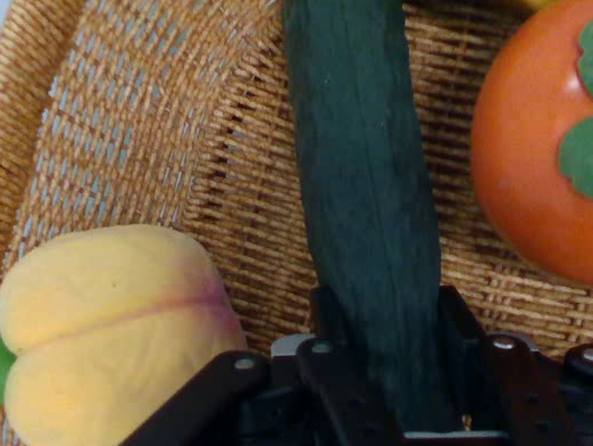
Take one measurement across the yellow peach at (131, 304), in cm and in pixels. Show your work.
Physical size ≈ 7.4 cm
Opposite edges: (5, 404), (203, 248)
Size in the image = √((203 - 5)² + (404 - 248)²) = 252 px
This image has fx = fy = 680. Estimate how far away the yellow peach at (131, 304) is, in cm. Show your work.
Depth = focal length · physical size / size in the image = 680 · 7.4 / 252 = 20.0 cm
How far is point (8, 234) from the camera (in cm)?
23.0
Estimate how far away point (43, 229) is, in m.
0.241
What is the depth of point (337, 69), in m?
0.186
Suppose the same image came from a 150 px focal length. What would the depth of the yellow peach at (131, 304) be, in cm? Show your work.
Depth = focal length · physical size / size in the image = 150 · 7.4 / 252 = 4.4 cm
